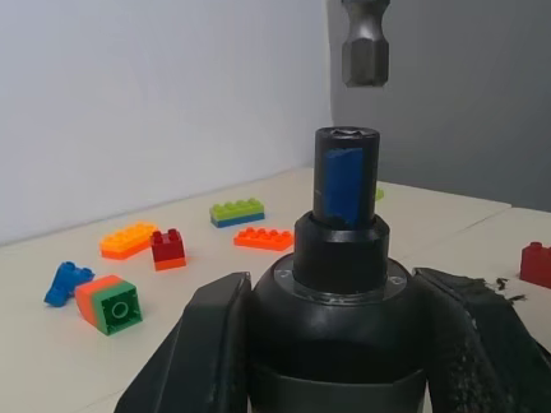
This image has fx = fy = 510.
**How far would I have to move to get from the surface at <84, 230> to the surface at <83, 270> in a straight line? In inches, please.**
8.5 in.

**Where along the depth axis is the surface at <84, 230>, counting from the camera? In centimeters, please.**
65.6 cm.

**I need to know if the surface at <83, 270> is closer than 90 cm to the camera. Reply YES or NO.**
YES.

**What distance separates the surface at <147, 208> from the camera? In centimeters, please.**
74.3 cm.

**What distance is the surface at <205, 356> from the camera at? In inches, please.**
2.7 in.

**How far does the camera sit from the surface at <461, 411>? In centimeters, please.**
7.0 cm.

